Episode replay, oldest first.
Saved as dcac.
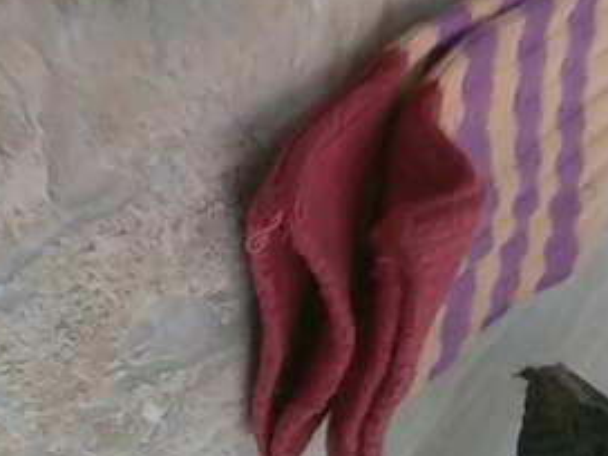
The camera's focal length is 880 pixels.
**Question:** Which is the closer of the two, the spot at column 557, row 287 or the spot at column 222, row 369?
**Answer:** the spot at column 222, row 369

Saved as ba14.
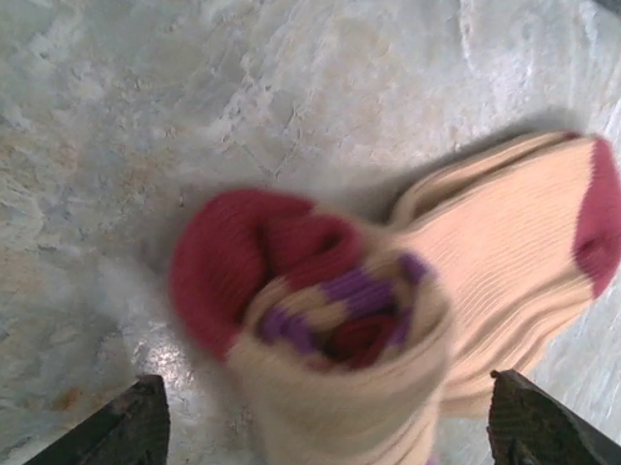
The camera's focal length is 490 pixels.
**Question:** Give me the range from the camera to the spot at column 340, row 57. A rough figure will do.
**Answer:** approx. 116 mm

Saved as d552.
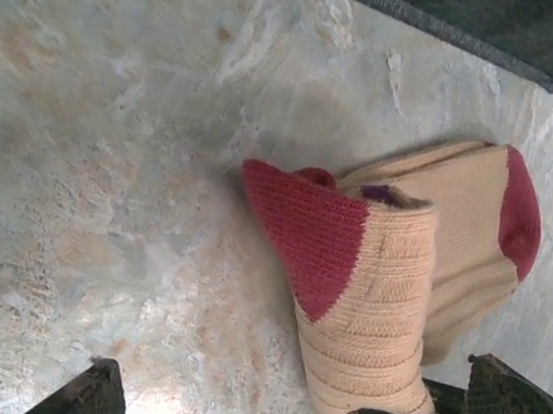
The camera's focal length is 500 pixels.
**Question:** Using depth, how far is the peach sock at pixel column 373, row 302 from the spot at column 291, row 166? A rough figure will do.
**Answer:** approx. 55 mm

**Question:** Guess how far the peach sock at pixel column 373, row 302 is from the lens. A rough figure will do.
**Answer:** approx. 135 mm

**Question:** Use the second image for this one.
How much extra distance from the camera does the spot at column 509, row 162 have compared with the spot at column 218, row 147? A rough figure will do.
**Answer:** approx. 55 mm

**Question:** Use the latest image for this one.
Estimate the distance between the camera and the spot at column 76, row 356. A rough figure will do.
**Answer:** approx. 128 mm

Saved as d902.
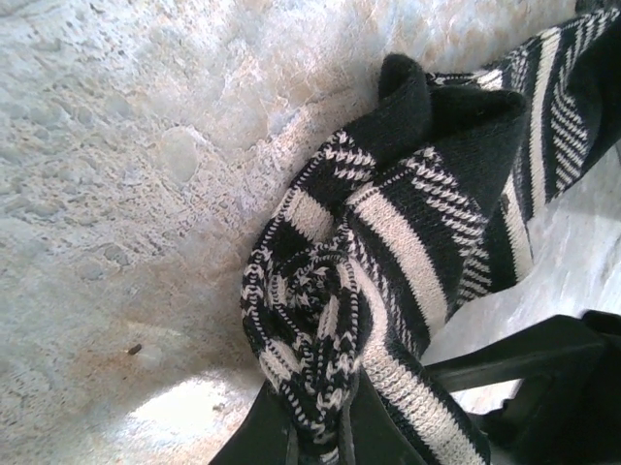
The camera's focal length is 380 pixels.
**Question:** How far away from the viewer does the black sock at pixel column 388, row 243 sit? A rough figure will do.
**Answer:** approx. 97 mm

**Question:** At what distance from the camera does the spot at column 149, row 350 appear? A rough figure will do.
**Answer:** approx. 81 mm

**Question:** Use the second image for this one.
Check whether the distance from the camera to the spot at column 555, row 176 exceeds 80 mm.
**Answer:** yep

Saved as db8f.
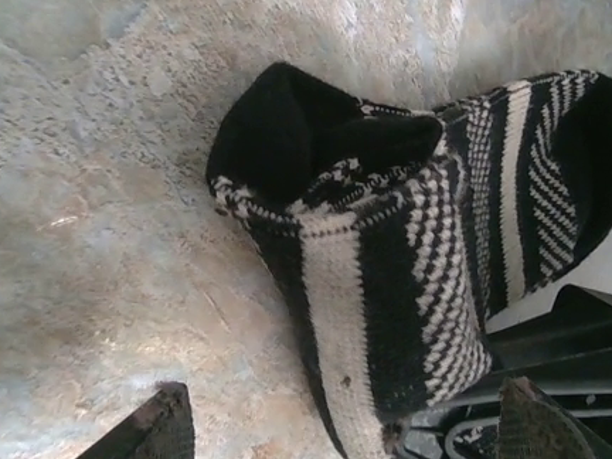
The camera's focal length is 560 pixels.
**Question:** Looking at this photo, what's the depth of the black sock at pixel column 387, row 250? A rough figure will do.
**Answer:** approx. 95 mm

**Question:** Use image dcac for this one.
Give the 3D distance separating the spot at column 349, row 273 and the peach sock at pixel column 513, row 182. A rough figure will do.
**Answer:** approx. 61 mm

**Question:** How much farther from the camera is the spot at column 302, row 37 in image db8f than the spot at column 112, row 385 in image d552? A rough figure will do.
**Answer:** 37 mm

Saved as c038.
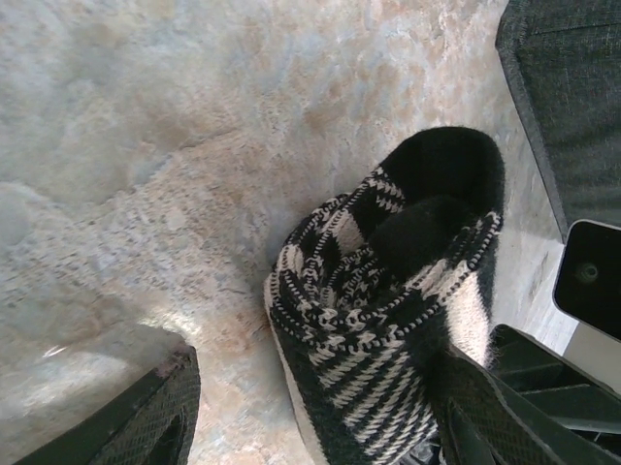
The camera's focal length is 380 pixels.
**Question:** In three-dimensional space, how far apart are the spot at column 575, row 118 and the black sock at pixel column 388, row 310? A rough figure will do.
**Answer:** approx. 188 mm

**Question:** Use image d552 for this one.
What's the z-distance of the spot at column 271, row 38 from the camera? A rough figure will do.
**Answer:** approx. 156 mm

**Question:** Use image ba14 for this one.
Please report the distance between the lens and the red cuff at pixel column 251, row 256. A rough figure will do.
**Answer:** approx. 105 mm

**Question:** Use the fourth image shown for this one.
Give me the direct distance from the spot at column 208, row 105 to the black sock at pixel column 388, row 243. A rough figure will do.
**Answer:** approx. 54 mm

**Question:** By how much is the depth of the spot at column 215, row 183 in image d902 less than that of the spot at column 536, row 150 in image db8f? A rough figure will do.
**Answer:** 82 mm

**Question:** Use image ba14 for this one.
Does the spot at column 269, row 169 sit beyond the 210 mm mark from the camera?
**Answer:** nope

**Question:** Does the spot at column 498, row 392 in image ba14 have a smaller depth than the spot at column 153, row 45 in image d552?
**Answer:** yep

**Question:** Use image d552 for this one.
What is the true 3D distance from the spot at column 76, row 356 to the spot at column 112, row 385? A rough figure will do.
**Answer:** approx. 44 mm

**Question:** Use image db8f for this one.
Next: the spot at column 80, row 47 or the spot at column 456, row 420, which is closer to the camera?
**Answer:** the spot at column 80, row 47

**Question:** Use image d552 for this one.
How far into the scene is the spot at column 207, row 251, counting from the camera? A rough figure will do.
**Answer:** approx. 149 mm

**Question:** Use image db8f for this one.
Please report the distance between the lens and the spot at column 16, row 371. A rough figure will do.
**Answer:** approx. 102 mm

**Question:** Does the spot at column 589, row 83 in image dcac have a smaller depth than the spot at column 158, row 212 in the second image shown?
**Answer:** nope

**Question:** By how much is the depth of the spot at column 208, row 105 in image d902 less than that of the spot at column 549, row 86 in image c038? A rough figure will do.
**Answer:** 107 mm

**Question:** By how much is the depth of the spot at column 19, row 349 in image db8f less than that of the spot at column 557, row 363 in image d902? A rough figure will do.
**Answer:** 26 mm

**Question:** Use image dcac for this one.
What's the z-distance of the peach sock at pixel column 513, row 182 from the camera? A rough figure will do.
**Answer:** approx. 202 mm

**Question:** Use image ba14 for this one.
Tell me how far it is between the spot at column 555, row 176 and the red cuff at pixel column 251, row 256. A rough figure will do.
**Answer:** approx. 119 mm

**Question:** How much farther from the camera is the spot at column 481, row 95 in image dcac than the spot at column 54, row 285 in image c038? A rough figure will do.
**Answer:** 108 mm

